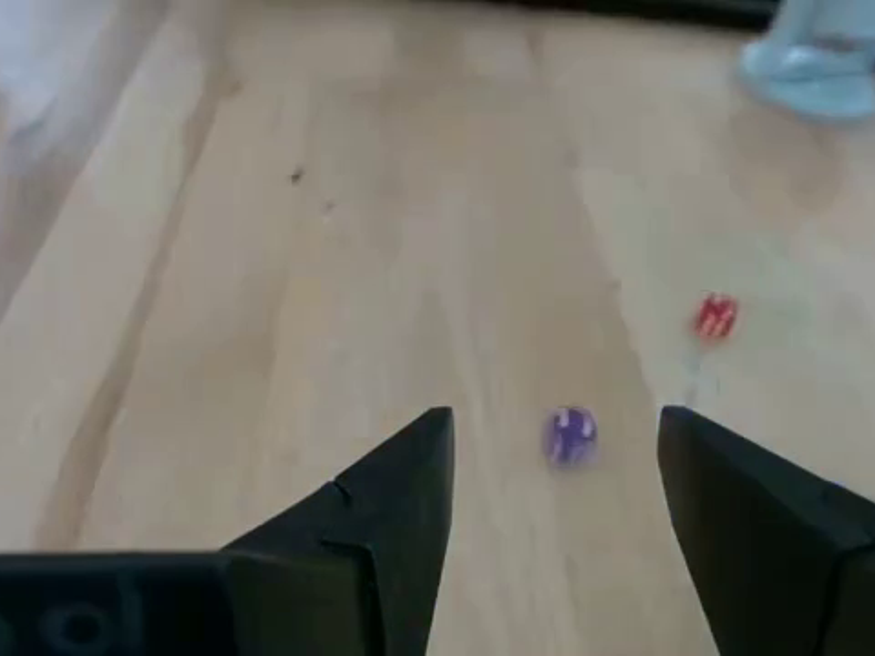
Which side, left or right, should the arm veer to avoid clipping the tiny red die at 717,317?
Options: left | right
left
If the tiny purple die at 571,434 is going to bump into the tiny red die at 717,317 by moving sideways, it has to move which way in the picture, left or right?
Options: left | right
right
